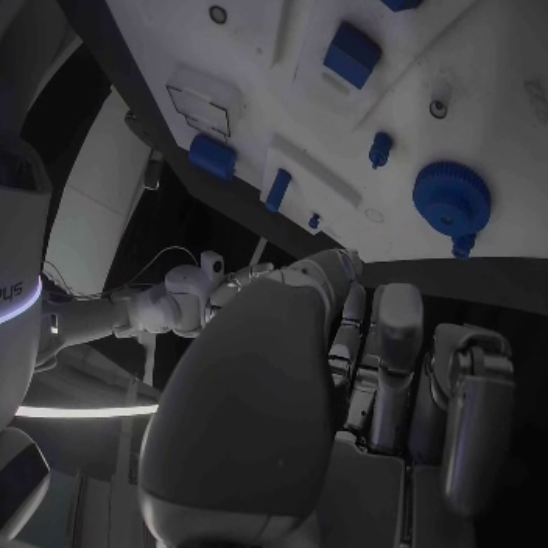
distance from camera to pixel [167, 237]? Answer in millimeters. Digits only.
1599

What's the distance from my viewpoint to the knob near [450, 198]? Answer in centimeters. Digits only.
11.0

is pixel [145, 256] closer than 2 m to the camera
yes

